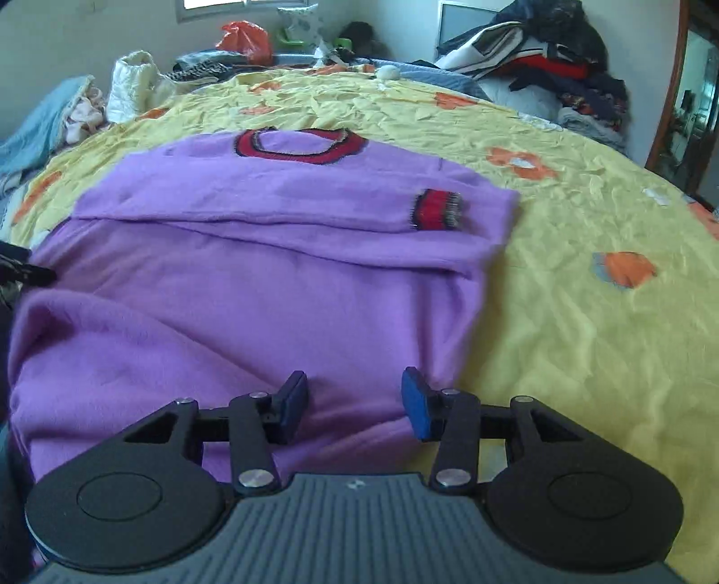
depth to the yellow bedcover near x=584, y=315:
7.6in
farther from camera (the purple sweater near x=252, y=288 vs the point at x=300, y=353):
the purple sweater near x=252, y=288
measured distance the point at x=579, y=312 to the purple sweater near x=252, y=288:
8.7in
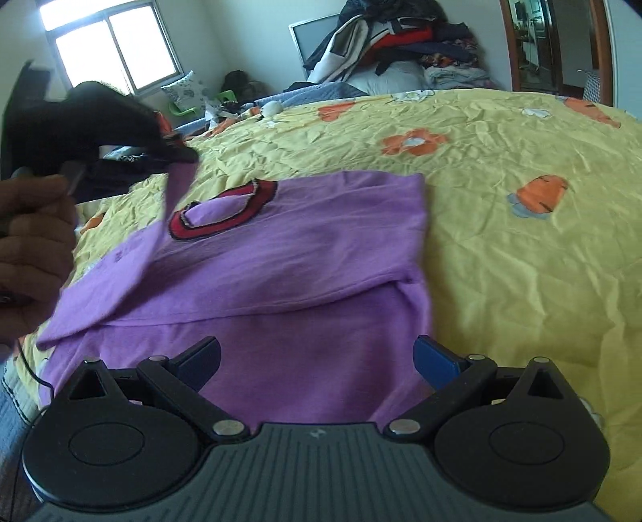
depth to the monitor near x=316, y=38:
78.5in
farther from camera (the point at x=288, y=180 vs the point at x=181, y=333):
the point at x=288, y=180
measured distance the monitor near x=316, y=38 to the point at x=256, y=67:
30.7in
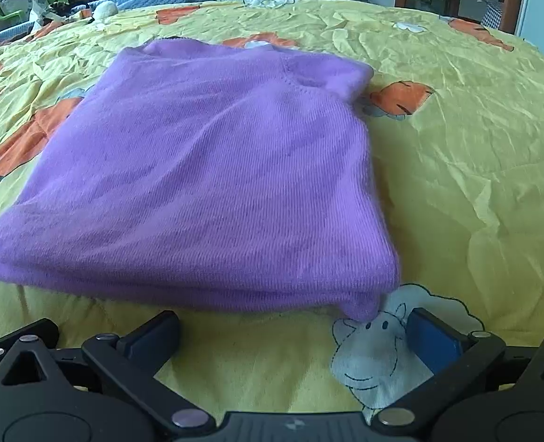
depth to the point at x=96, y=308:
6.0in
farther from camera (the point at x=307, y=75 vs the point at x=158, y=246):
the point at x=307, y=75
measured distance the point at x=307, y=75 to the yellow carrot-print bedspread near x=509, y=180:
6.7in
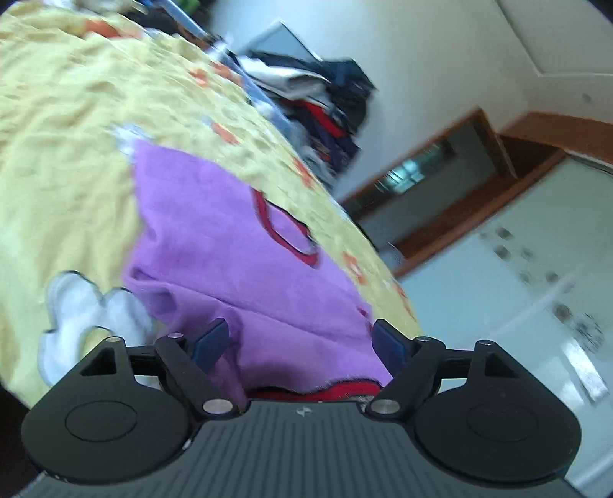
depth to the white cabinet near x=517, y=290:
41.3in
farther from camera (the small purple knit sweater near x=229, y=245 vs the point at x=365, y=165):
the point at x=365, y=165
measured distance the point at x=425, y=59 to the point at x=169, y=264:
110.3in
